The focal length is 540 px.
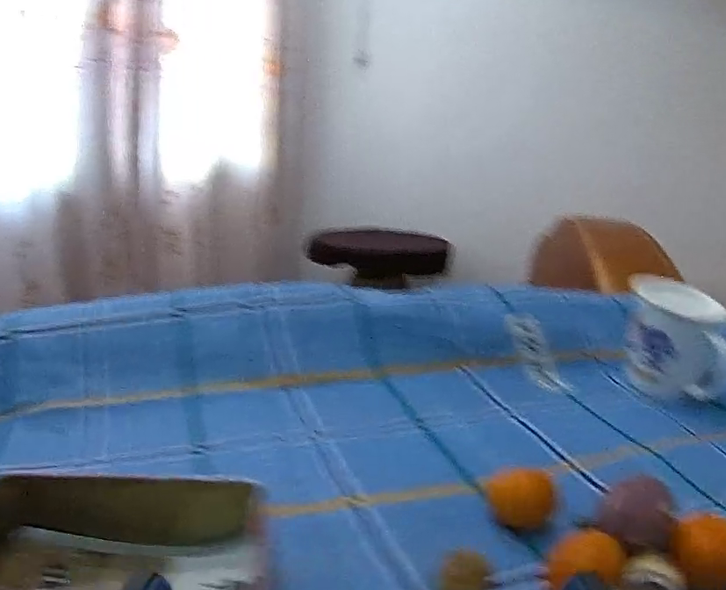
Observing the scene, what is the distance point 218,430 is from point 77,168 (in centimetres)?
122.0

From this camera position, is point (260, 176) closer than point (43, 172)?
No

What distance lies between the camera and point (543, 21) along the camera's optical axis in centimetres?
227.5

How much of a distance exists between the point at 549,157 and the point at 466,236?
22.63 inches

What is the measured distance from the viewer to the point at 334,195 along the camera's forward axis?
2684mm

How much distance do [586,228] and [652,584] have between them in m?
1.486

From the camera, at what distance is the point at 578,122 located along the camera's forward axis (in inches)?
92.68

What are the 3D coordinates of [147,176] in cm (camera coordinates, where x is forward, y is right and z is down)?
(154.9, -65.0, -39.3)

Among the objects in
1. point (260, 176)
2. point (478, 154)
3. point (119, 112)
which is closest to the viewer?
point (119, 112)

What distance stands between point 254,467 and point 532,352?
29.5cm

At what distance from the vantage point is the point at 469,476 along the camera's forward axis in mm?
315

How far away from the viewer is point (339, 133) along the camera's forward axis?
8.594 feet

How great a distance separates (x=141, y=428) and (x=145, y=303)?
0.448 feet

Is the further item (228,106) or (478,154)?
(478,154)

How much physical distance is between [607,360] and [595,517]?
0.310 metres

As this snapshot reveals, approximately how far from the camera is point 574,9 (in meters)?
2.225

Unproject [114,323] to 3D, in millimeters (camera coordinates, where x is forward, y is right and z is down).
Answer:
(423, -210, 15)

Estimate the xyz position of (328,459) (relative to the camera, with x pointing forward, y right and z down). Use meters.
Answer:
(0.326, -0.022, 0.103)

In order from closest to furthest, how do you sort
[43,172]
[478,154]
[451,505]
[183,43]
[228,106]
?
[451,505] < [43,172] < [183,43] < [228,106] < [478,154]

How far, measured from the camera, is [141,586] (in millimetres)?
90

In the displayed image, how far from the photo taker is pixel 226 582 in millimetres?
212

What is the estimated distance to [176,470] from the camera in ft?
1.002

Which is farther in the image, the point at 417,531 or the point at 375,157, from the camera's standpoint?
the point at 375,157
